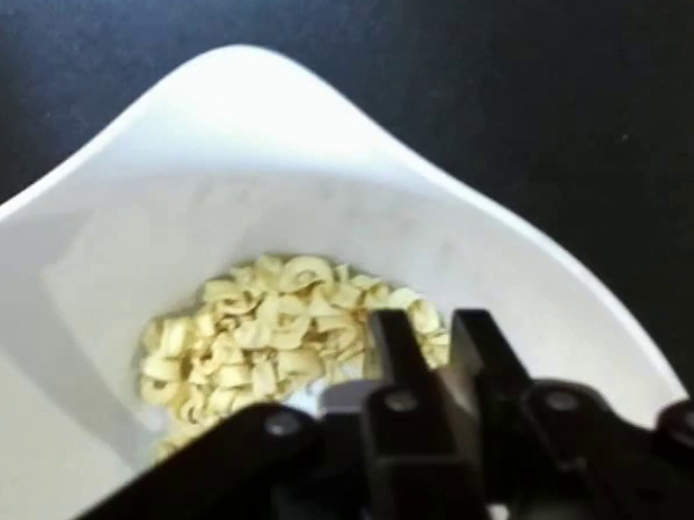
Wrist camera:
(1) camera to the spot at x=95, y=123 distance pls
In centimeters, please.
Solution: Its depth is about 39.8 cm.
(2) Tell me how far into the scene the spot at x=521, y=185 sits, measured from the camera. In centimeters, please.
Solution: It's about 38.9 cm away.
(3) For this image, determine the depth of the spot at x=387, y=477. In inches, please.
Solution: About 4.0 in.
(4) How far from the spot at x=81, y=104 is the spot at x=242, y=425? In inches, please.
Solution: 12.4 in or so.
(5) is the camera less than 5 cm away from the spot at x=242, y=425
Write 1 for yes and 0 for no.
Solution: 0
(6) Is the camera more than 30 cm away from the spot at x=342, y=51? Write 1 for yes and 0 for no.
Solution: 1
